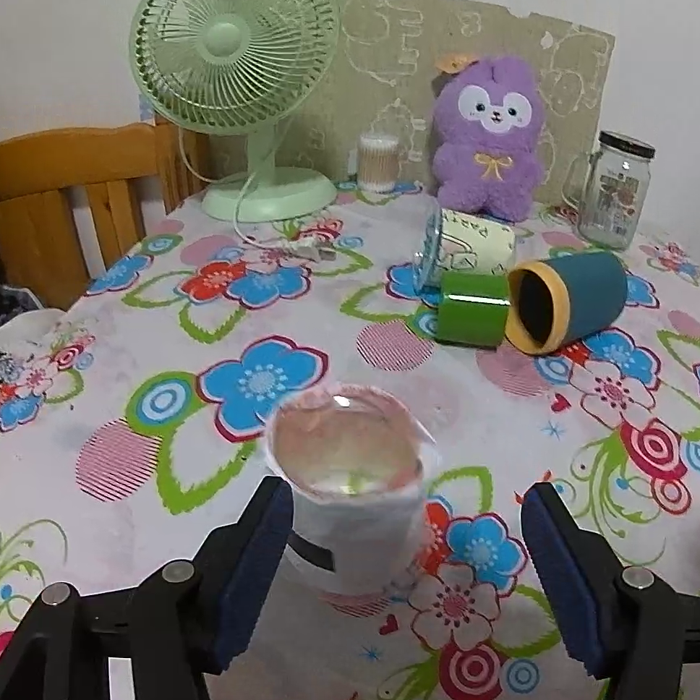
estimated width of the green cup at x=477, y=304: 4.7 cm
